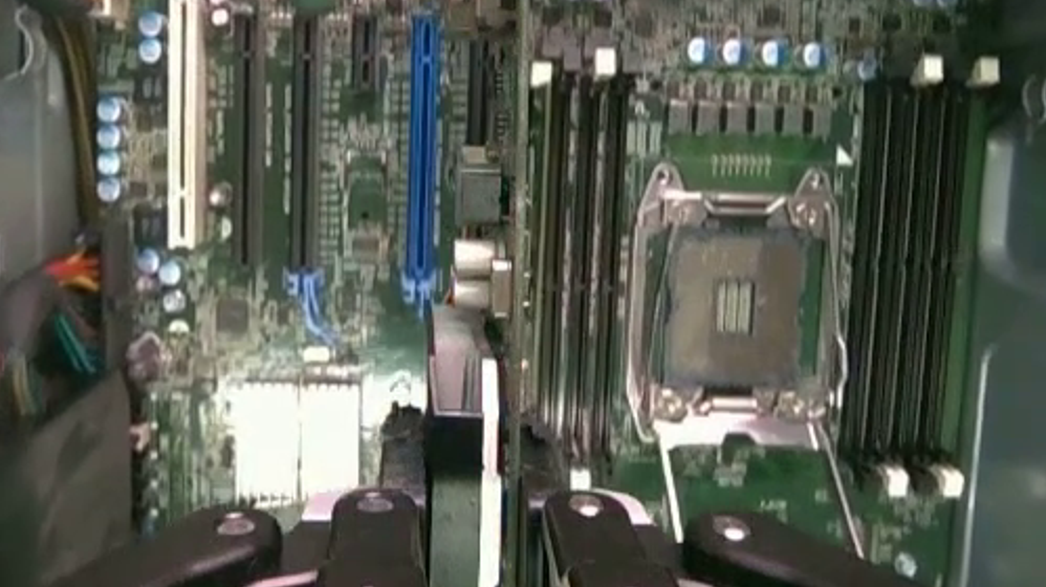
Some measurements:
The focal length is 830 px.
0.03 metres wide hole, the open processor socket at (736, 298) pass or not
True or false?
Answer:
False.
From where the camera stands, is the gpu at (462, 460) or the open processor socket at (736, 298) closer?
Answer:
Comparing how far the gpu at (462, 460) and the open processor socket at (736, 298) are from the camera, the nearer is the gpu.
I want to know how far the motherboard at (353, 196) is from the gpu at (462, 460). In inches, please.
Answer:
In the real scene, the motherboard at (353, 196) and the gpu at (462, 460) are separated by 6.9 inches, point to point.
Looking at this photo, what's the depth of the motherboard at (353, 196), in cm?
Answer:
The distance between the lens and the motherboard at (353, 196) is 29.6 centimetres.
